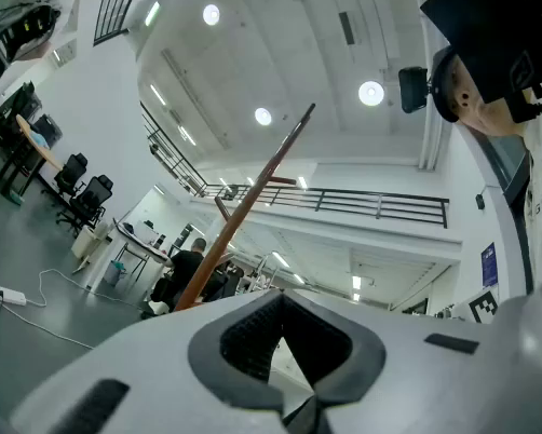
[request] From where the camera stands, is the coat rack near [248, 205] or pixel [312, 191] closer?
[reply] the coat rack near [248, 205]
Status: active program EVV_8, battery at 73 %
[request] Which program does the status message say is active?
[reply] EVV_8
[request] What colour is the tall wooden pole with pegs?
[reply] Reddish brown
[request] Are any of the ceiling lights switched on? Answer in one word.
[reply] Yes
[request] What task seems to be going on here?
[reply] Unclear, perhaps something with the wooden stand
